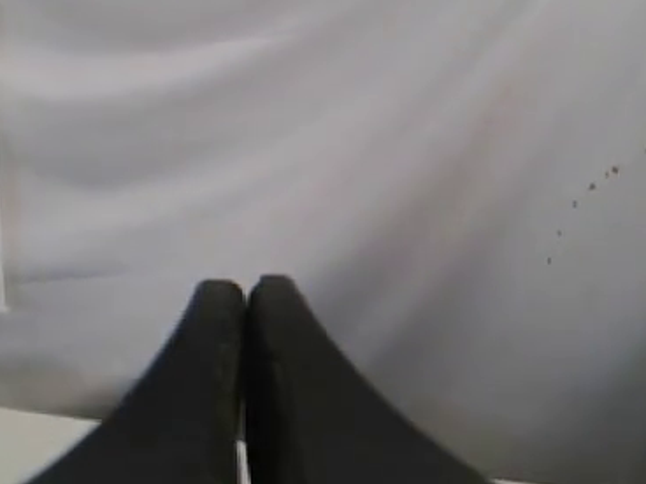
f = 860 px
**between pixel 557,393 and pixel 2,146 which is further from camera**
pixel 557,393

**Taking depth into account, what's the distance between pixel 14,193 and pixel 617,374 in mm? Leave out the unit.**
652

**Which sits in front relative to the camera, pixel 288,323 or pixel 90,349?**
pixel 288,323

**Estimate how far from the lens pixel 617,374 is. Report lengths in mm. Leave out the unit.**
961

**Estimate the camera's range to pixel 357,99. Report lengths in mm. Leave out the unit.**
850

